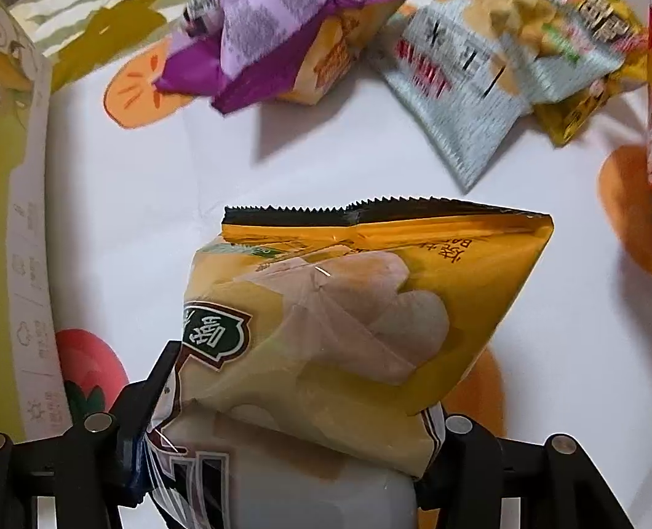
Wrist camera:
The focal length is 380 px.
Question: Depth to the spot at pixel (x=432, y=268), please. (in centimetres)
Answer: 6.3 cm.

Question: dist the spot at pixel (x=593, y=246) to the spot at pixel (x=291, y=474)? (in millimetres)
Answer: 163 mm.

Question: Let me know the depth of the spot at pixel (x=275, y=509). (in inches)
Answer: 2.2 in.

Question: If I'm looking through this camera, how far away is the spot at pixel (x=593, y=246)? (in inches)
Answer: 5.7 in.

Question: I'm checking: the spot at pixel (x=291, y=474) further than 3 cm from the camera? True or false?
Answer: True.

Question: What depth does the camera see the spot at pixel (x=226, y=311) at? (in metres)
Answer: 0.067 m.

